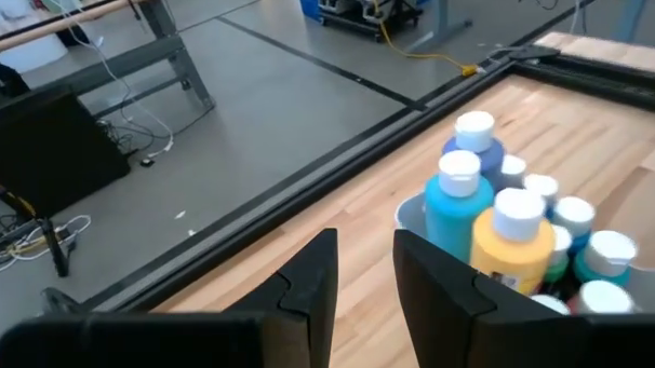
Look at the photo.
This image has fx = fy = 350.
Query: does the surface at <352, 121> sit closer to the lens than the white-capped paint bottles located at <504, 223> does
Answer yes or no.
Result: No
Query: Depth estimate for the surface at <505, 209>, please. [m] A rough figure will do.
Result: It's about 0.21m away.
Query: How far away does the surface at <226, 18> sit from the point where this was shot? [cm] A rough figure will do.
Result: 426cm from the camera.
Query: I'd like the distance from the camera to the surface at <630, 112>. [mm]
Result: That's 481mm.
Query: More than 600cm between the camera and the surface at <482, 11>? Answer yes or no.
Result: No
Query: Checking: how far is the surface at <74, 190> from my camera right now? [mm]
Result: It's roughly 2065mm from the lens.
